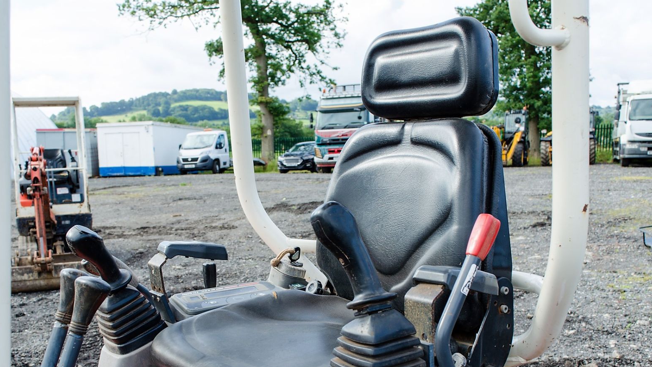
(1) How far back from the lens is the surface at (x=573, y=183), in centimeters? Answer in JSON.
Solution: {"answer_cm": 165.8}
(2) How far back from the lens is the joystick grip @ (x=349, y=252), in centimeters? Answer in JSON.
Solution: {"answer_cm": 137.5}
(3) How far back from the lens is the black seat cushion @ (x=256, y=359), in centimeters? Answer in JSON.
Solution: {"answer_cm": 165.4}
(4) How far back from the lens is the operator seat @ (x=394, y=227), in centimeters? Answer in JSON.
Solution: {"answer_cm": 198.9}
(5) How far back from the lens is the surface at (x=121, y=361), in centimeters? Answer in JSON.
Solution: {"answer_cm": 188.7}
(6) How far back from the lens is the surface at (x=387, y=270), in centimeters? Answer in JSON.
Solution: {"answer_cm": 200.0}
